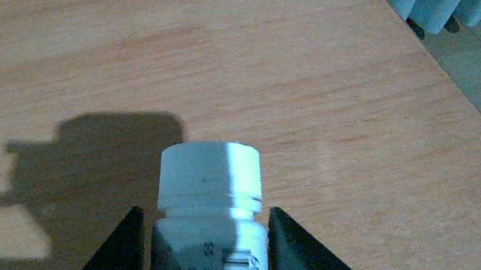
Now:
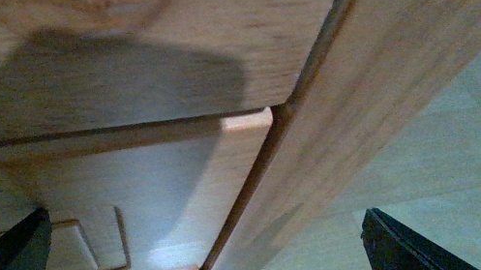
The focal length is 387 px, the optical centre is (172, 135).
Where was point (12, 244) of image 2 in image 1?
on the gripper
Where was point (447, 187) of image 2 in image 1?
out of view
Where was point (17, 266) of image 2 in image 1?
on the gripper
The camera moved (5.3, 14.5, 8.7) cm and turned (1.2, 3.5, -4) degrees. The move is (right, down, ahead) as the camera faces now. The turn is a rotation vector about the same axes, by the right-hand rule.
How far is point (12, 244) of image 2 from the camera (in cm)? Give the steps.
In image 1: it moves with the camera, so can't triangulate
Depth ≈ 8.2 cm
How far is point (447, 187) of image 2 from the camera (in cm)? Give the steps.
In image 1: out of view, so can't triangulate
Depth ≈ 52.4 cm
